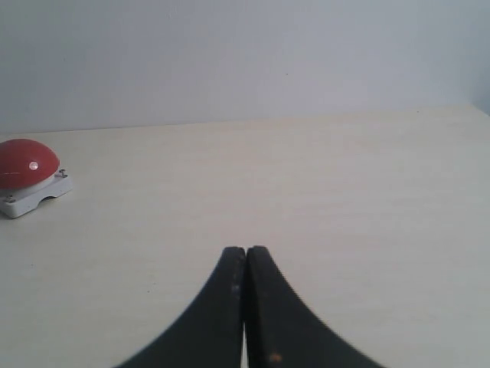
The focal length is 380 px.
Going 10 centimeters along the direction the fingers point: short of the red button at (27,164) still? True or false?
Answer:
true
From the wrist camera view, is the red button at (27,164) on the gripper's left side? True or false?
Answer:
true
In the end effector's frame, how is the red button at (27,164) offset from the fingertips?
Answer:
left: 26.0 centimeters; down: 8.5 centimeters; forward: 34.0 centimeters
